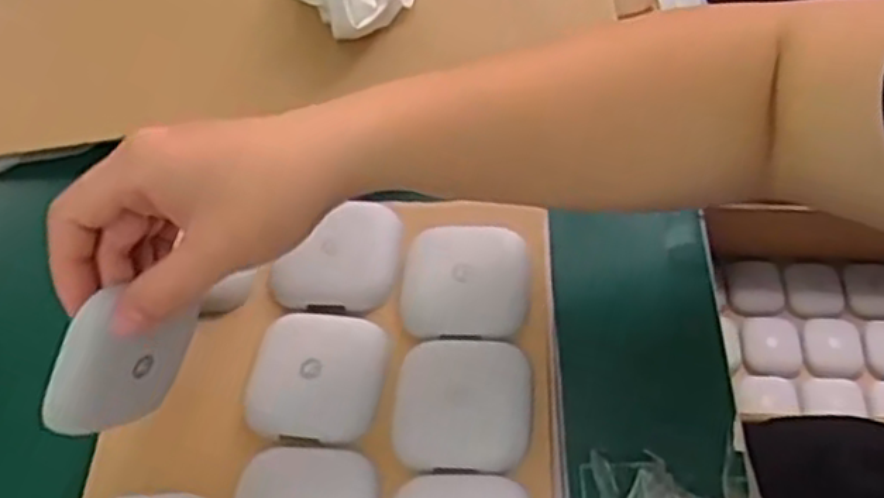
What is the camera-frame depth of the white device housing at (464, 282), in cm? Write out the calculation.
Edges: (401, 282), (531, 282)
Actual span parallel to the image plane ≈ 6.8 cm
Apparent span = 531 - 401 = 130 px
Focal length ≈ 910 px
Distance = focal length × actual span / apparent span = 910 × 6.8 / 130 = 47.6 cm
